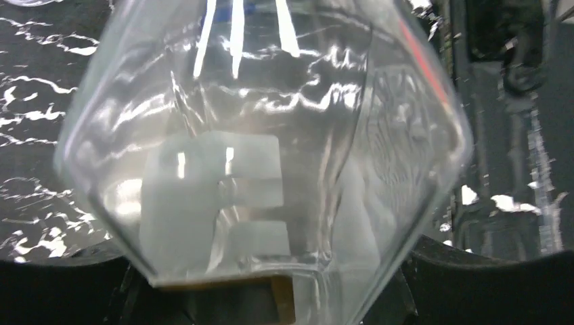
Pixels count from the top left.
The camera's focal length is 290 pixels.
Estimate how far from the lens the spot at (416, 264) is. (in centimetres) Close to 3.3 centimetres.
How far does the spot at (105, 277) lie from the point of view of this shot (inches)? It's roughly 1.3 inches from the lens.
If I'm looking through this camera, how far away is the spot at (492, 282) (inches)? That's 1.3 inches.
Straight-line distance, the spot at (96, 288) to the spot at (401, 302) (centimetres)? It's about 3.4 centimetres.
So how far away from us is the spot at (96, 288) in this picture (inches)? 1.3 inches from the camera.
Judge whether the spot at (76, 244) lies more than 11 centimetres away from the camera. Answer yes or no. yes
